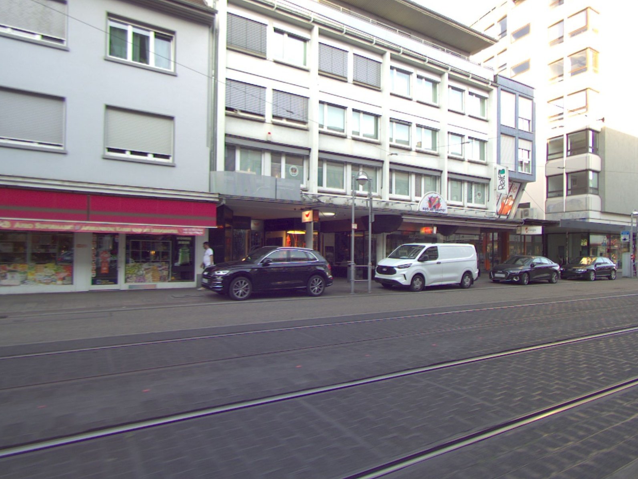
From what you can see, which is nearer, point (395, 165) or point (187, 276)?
point (187, 276)

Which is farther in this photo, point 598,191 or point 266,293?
point 598,191

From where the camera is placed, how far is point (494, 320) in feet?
26.8

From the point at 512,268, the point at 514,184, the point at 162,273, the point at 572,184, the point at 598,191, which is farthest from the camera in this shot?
the point at 572,184

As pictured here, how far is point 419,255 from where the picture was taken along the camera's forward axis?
1638cm

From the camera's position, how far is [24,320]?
8.18 metres

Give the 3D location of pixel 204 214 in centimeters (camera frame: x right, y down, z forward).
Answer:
(-417, -88, 1426)

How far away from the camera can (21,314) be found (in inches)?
350

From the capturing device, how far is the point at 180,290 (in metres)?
13.5

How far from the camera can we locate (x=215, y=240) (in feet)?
52.0

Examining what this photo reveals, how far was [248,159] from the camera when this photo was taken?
57.3 ft

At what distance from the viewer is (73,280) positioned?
13.3m

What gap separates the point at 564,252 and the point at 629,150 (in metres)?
12.9

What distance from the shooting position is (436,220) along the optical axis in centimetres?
2079

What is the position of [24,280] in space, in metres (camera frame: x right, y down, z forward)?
(-9.61, 1.28, 12.61)

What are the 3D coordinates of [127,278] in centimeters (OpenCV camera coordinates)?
(-700, 138, 1423)

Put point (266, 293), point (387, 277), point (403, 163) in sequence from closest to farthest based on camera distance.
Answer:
point (266, 293), point (387, 277), point (403, 163)

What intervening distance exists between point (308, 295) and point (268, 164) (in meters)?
7.25

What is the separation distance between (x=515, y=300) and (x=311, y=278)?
6.38 m

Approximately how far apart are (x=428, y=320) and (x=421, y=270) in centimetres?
855

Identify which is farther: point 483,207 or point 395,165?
point 483,207

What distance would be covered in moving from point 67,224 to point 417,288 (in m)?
12.7

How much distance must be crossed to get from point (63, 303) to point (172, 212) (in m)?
4.44
